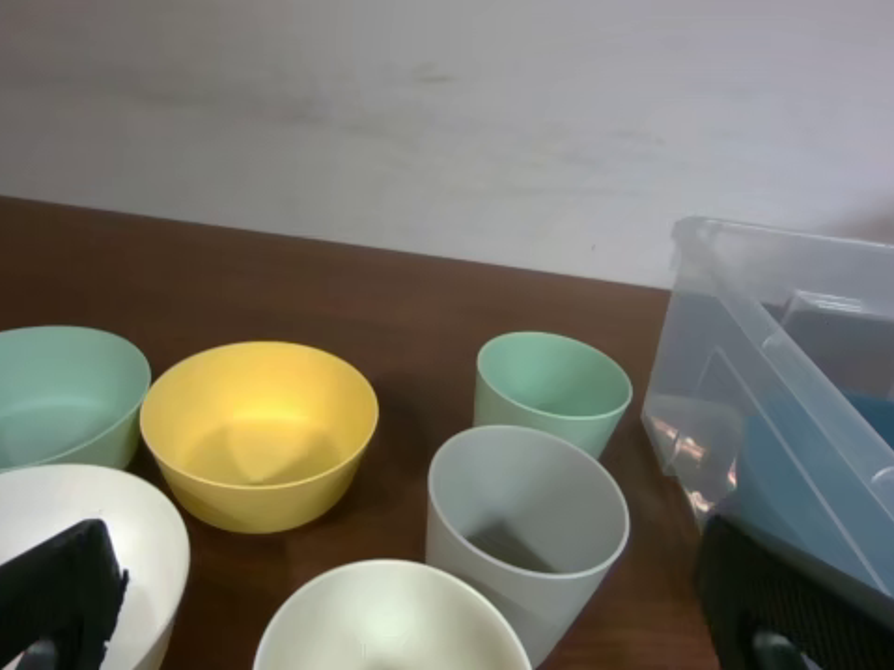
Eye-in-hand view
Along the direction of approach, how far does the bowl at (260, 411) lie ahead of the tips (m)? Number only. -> 0.24
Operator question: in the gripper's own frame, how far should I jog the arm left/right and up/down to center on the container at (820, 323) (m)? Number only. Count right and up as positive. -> 0.27, -0.09
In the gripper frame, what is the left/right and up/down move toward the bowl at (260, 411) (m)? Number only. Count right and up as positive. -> -0.09, -0.13
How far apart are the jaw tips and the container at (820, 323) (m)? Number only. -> 0.40
